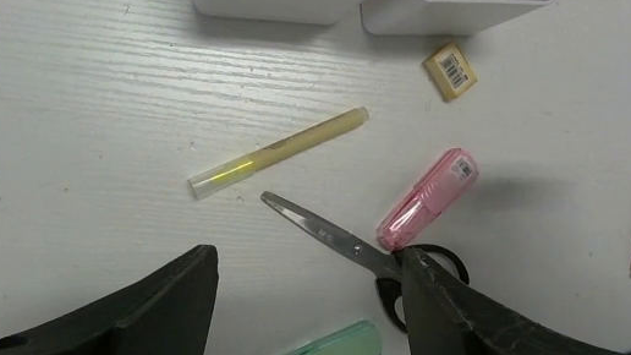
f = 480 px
the scissors near (365, 255) offset left or right of the fingertips ... right 3 cm
the scissors near (365, 255) offset from the gripper tips along pointing direction ... 9 cm
